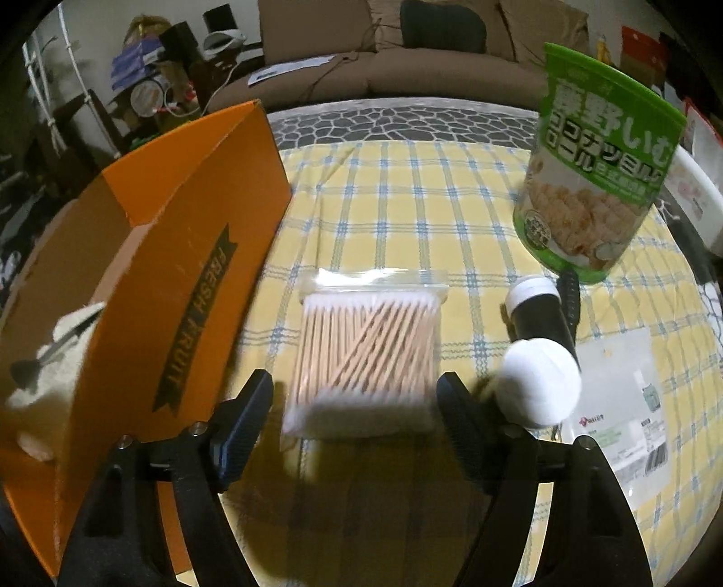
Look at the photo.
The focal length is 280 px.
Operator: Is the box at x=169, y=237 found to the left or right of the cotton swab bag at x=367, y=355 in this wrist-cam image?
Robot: left
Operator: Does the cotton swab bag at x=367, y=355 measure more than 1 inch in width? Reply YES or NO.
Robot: YES
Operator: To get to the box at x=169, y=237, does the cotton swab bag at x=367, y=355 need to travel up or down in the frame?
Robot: up
